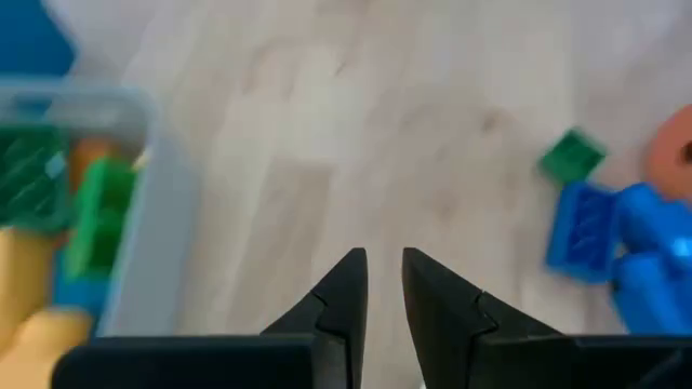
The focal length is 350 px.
Operator: Is point 186,255 nearer than 6.7 inches to the camera or not? Return a boolean.
Robot: false
Operator: If you measured straight from point 320,238 to point 539,130 with a ruler, what would you get, in inches?
Robot: 7.7 inches
Operator: How far are point 74,299 and point 131,324 from each other, in inches?
Robot: 1.8 inches
Operator: Can you tell how far point 74,299 is from the camera, in inches?
Robot: 7.6 inches
Operator: Is point 131,324 further back in the scene than point 170,285? Return a boolean.
Robot: false
Operator: Does point 65,322 appear deeper in the image than point 539,130? Return a boolean.
Robot: false
Operator: Find the distance between point 320,238 and the camera. Give it in inches.
Robot: 9.7 inches
Operator: distance from point 186,255 to point 170,285, in inches?
Robot: 1.0 inches
